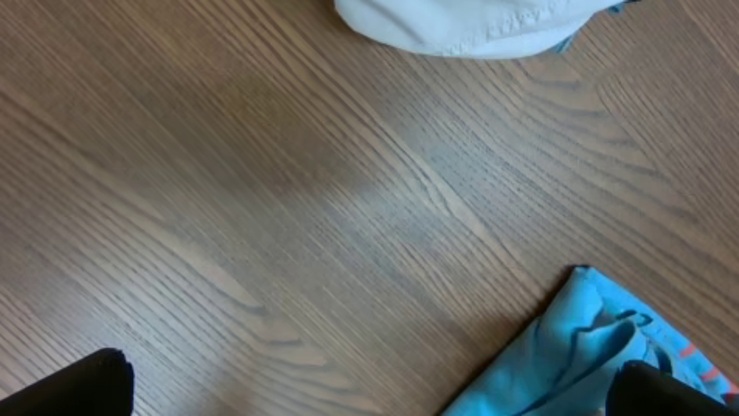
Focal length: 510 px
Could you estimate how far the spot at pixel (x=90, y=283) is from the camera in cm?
~37.1 centimeters.

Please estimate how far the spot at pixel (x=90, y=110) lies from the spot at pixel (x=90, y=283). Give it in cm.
~12.5 centimeters.

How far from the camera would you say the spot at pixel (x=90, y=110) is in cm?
~34.9 centimeters.

